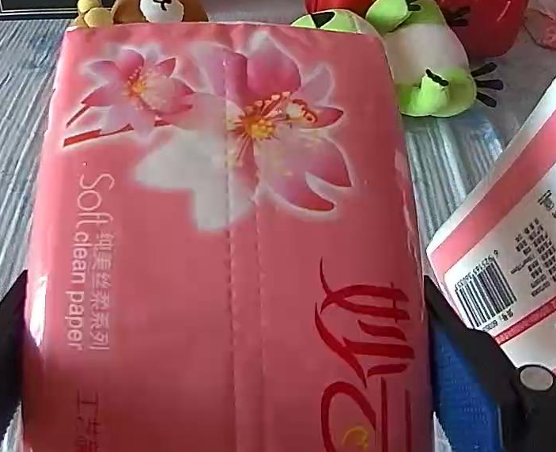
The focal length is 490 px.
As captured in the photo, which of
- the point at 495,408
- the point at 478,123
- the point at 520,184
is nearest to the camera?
the point at 495,408

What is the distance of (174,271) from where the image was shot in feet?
0.299

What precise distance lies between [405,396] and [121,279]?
0.060 metres

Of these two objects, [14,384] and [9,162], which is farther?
[9,162]

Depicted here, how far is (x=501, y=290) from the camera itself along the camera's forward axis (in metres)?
0.167

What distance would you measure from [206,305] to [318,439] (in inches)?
1.31

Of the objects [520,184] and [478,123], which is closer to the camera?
[520,184]

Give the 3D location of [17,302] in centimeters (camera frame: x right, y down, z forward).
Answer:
(-5.4, 1.8, 9.2)

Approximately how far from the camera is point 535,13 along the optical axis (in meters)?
0.653

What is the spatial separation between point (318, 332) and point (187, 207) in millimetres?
36

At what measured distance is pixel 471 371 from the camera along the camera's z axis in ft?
0.273

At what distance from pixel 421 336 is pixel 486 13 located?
1.829 ft

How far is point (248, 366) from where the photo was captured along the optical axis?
8.7 cm

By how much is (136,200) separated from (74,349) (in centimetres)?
3.2

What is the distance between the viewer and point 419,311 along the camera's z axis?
98 millimetres

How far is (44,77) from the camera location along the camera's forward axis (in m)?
0.493

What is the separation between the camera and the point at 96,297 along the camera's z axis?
8.7 cm

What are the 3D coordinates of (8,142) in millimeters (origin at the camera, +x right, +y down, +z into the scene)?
(-268, -77, 426)

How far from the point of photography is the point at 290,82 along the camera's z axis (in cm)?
10.9

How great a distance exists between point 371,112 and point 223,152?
3.7 cm

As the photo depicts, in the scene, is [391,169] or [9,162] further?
[9,162]

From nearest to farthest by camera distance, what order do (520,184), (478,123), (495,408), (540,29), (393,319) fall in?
(495,408) → (393,319) → (520,184) → (478,123) → (540,29)

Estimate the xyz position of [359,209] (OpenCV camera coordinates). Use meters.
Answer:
(0.017, -0.003, 0.102)
